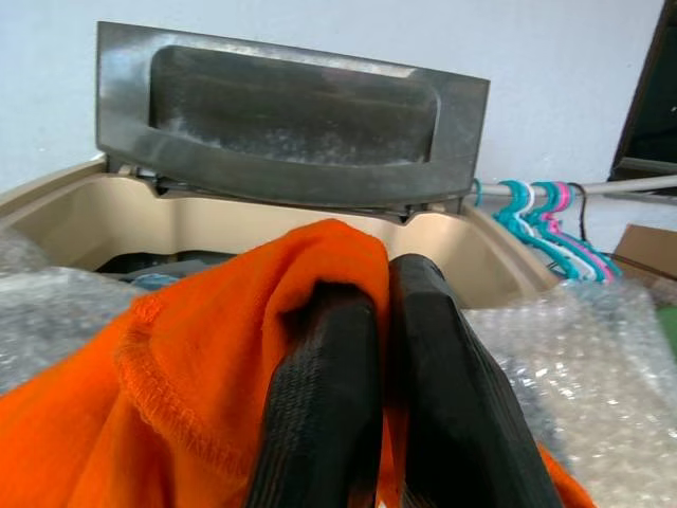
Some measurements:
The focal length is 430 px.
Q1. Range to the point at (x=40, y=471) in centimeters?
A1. About 10.4cm.

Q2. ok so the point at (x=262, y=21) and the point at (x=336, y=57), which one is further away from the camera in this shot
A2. The point at (x=262, y=21).

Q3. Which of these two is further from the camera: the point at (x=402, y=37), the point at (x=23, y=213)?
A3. The point at (x=402, y=37).

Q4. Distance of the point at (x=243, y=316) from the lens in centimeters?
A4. About 7.8cm.

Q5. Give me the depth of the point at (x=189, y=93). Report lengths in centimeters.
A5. About 48.4cm.

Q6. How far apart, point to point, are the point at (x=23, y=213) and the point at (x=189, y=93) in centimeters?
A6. About 21.0cm.

